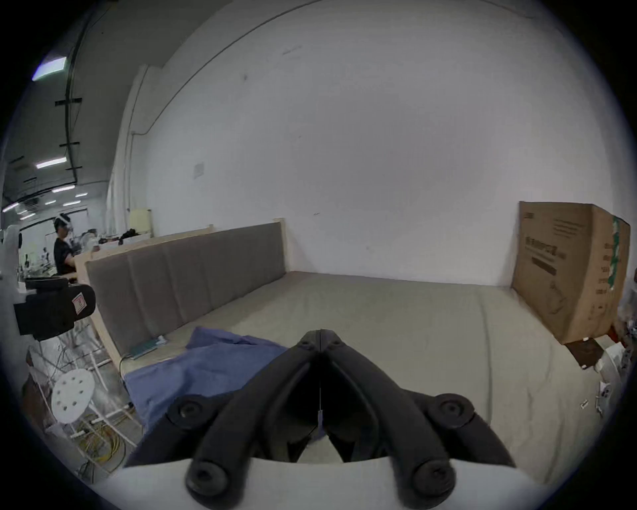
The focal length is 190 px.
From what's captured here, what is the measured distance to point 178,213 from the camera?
198.4 centimetres

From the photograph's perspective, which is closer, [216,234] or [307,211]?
[216,234]

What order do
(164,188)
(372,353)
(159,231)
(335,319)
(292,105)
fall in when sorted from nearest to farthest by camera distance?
1. (372,353)
2. (335,319)
3. (292,105)
4. (164,188)
5. (159,231)

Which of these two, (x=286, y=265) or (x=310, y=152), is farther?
(x=286, y=265)

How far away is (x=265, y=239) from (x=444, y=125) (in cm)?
125.2

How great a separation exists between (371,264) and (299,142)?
92.5cm

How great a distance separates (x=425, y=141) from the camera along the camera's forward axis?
80.0 centimetres

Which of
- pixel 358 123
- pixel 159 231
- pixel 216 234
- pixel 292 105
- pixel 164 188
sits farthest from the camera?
pixel 159 231

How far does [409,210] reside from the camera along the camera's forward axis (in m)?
0.940

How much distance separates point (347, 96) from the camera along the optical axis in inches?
35.28

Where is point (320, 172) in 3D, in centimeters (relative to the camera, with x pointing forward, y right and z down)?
(110.8, 1.1, -51.6)

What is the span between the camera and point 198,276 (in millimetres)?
710

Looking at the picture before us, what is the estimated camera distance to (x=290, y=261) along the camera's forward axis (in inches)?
53.57

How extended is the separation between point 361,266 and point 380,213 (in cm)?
33.9

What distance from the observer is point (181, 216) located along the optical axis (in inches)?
76.85

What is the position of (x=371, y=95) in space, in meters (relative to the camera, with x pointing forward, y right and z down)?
(0.839, 0.318, -0.960)

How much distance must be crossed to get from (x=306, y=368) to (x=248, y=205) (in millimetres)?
1518

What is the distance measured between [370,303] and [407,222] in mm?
505

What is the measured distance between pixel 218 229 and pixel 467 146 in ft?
6.700

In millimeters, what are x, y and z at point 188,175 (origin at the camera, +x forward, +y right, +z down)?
(1721, -1505, -926)

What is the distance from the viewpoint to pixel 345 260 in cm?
117.2

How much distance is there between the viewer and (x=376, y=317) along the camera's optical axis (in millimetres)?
675

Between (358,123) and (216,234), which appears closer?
(216,234)
